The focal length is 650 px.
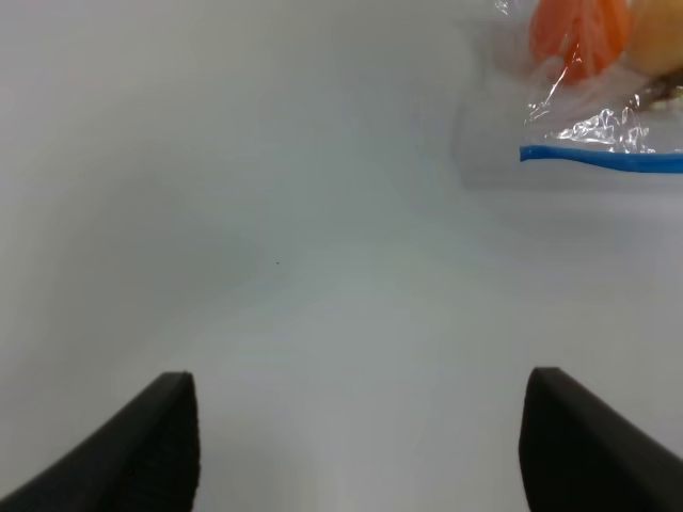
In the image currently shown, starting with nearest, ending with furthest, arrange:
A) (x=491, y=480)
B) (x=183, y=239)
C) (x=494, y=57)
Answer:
(x=491, y=480) < (x=183, y=239) < (x=494, y=57)

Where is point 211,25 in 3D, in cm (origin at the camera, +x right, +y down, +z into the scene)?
(-11.7, -20.4, 56.5)

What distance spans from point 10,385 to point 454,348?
10.08 inches

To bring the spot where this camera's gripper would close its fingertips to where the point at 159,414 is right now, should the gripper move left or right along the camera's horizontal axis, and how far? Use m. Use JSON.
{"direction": "left", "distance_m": 0.033}

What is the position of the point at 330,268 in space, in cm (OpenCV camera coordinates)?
(-1.1, 0.5, 42.4)

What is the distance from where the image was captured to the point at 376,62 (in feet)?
1.781

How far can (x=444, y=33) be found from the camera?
571 mm

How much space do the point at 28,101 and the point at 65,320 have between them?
20.5 centimetres

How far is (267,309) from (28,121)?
0.247 meters

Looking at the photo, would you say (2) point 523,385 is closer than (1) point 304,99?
Yes

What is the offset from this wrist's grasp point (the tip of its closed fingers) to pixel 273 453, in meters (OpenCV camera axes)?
(-0.043, 0.074, 0.226)

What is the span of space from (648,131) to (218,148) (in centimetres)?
32.6

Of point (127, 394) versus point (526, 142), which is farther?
point (526, 142)

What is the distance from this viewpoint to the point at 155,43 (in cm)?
54.7

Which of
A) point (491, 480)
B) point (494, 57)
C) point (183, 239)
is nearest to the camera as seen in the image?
point (491, 480)

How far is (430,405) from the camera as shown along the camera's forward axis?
1.215 ft

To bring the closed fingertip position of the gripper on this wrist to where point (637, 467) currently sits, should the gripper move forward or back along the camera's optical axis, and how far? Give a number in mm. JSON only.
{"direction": "back", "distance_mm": 37}

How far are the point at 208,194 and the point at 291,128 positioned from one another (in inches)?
3.45

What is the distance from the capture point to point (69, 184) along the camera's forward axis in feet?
1.492

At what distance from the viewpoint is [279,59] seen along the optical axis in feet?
1.776

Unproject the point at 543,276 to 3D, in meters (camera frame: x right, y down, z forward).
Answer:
(0.129, 0.011, 0.427)

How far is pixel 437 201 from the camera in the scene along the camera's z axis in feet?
1.513

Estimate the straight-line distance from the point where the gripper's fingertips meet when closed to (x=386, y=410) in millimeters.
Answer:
251

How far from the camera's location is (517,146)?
0.494 m

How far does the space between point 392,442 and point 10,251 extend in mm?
272

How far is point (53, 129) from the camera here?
1.588ft
